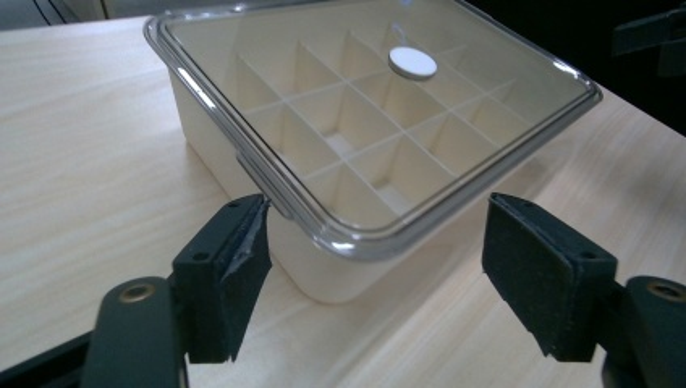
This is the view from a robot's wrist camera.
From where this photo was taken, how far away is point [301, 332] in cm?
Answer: 19.7cm
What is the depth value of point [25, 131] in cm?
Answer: 24.0cm
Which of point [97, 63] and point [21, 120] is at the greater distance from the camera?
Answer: point [97, 63]
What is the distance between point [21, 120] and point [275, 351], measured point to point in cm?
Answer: 24.0cm
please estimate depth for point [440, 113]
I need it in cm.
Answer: 27.1cm
